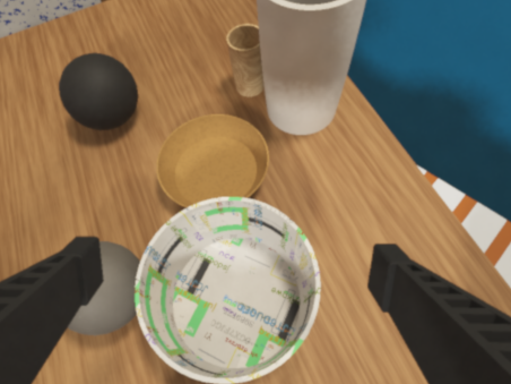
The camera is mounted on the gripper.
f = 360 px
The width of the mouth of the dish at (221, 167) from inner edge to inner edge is 9.6 centimeters.
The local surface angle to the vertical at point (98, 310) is 41°.
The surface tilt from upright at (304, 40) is 1°.
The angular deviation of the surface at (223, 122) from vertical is 27°.
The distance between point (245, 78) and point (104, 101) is 13.2 centimeters.
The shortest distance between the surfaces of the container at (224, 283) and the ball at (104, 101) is 13.6 centimeters.
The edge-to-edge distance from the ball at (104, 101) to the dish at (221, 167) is 4.9 centimeters.
